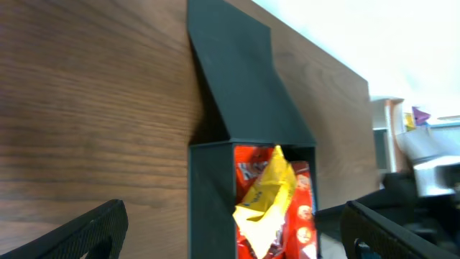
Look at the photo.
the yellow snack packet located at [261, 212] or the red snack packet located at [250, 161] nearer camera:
yellow snack packet
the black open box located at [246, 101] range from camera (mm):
316
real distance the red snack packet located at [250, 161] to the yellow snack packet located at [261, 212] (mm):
66
